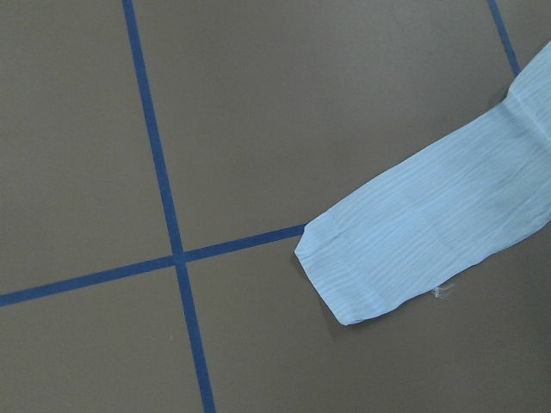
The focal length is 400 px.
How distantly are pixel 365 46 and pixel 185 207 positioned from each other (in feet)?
0.84

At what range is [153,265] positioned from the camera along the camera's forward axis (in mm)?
366

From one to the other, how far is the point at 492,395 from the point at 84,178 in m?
0.44

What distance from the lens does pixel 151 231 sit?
0.37m

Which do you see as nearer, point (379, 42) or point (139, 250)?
point (139, 250)

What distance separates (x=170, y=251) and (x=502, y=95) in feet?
1.28

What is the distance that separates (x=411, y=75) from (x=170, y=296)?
1.100 feet

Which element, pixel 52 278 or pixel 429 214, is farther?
pixel 429 214

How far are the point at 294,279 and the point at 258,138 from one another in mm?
143

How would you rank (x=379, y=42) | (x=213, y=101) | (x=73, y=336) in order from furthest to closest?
(x=379, y=42) → (x=213, y=101) → (x=73, y=336)

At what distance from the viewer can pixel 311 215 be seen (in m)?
0.39

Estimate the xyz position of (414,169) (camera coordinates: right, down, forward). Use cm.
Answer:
(14.2, -4.0, 41.0)

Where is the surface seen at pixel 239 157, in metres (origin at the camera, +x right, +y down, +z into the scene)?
(-0.035, -0.051, 0.393)

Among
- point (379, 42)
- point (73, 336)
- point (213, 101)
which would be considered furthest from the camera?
point (379, 42)

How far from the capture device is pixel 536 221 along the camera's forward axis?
16.31 inches

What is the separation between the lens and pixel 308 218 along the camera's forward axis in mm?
391

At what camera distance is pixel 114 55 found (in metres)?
0.40

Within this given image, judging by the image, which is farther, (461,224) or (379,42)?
(379,42)

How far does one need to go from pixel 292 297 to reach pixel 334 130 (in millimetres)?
173

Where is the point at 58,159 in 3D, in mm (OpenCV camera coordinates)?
(-202, -46, 373)

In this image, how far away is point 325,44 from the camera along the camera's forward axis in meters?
0.42

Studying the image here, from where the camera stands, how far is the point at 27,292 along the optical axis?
1.147 ft

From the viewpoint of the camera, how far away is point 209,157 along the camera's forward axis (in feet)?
1.28
